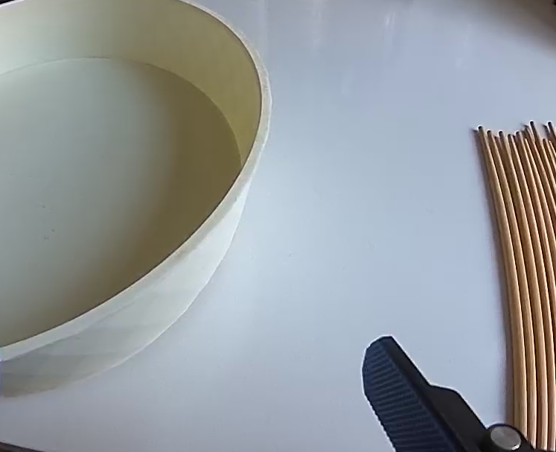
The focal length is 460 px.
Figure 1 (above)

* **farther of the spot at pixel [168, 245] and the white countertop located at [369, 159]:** the white countertop located at [369, 159]
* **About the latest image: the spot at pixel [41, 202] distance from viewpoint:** 22.6 cm
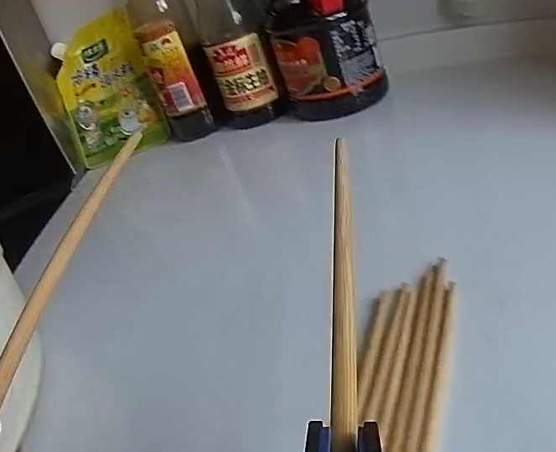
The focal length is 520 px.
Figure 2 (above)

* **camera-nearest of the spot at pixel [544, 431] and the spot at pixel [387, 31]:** the spot at pixel [544, 431]
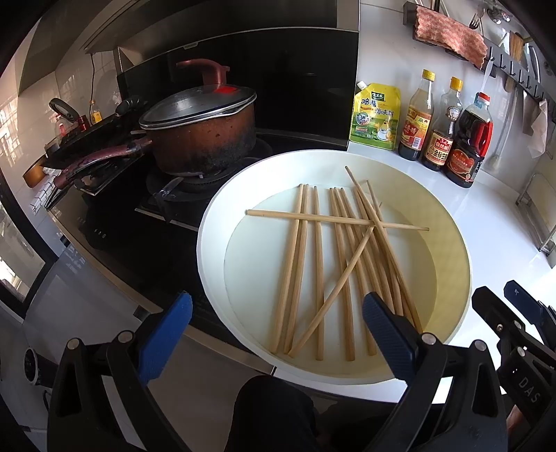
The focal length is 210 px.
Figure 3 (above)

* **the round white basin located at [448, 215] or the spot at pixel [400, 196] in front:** the round white basin located at [448, 215]
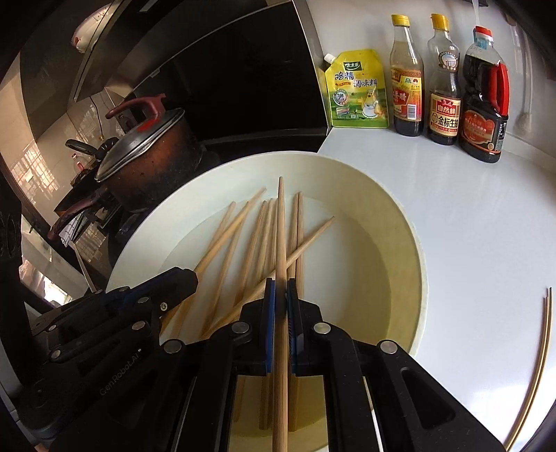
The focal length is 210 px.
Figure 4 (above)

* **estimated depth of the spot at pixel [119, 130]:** 69.2 cm
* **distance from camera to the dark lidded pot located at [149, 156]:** 24.0 cm
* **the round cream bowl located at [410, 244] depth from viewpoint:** 11.9 cm
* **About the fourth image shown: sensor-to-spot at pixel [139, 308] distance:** 8.8 cm
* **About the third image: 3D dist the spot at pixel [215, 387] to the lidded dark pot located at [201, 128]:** 96.4 cm
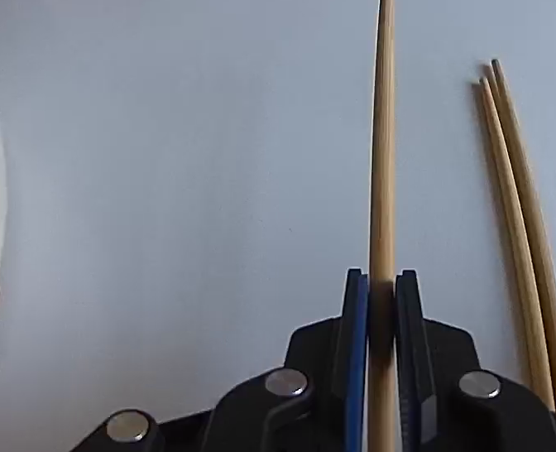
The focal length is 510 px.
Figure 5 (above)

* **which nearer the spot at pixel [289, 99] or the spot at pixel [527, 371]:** the spot at pixel [527, 371]
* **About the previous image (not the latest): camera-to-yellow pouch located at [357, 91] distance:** 33.9 cm
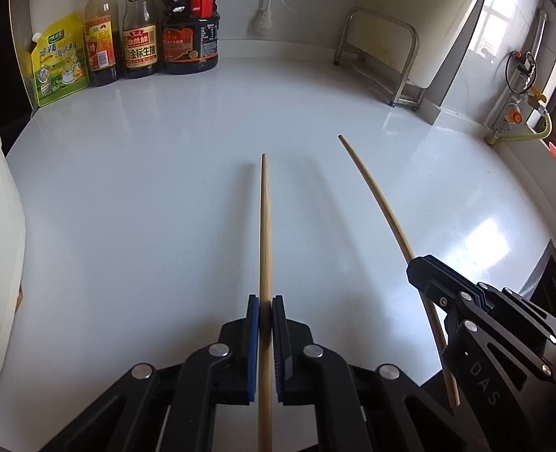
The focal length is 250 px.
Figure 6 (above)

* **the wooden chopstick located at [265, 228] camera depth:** 15.0 cm
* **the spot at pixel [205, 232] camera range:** 16.9 cm
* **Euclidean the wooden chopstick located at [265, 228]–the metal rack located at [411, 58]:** 40.1 cm
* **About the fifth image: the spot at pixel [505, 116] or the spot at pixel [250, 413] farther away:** the spot at pixel [505, 116]
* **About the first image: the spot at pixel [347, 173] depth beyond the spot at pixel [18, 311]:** 10.8 cm
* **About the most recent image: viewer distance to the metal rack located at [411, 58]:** 30.1 cm
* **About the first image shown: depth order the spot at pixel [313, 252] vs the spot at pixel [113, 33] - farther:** the spot at pixel [113, 33]
